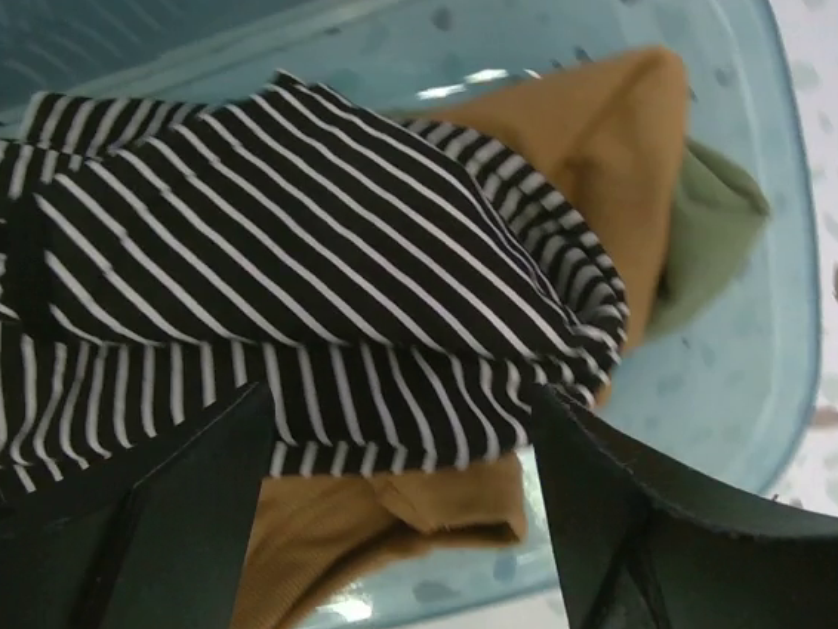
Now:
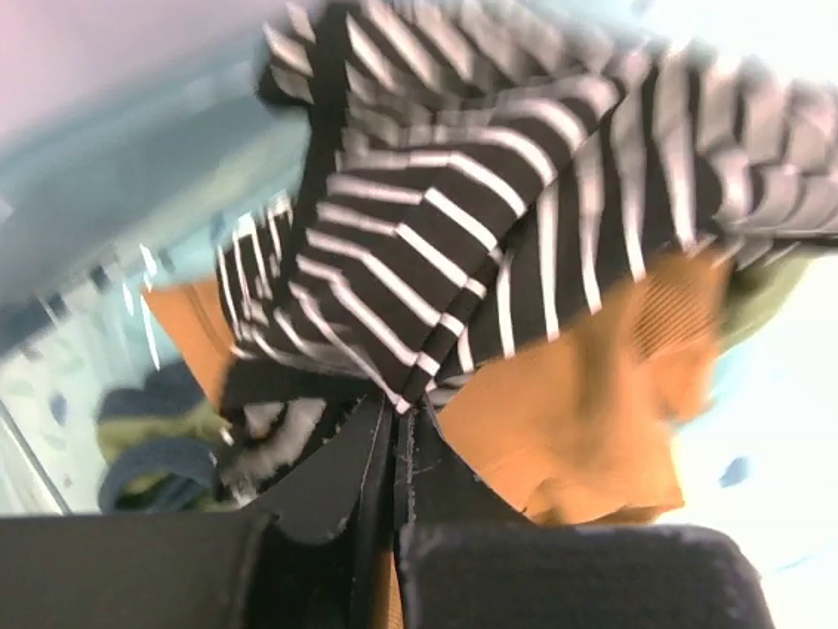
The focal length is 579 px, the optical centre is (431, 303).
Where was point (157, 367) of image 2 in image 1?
hidden
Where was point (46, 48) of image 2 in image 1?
out of view
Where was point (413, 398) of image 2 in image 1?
moved
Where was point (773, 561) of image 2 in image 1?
hidden
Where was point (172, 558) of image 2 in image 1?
on the gripper
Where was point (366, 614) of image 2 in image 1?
on the gripper
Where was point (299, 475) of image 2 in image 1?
on the gripper
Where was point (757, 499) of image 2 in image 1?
hidden
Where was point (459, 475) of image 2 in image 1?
on the gripper
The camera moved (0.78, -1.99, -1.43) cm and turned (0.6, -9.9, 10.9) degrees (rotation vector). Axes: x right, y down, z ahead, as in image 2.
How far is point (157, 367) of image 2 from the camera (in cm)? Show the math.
Match in image 1: hidden, so can't triangulate
Depth by eye ≈ 28.5 cm
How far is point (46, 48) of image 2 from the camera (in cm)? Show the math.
Match in image 1: out of view, so can't triangulate
Depth by eye ≈ 30.1 cm
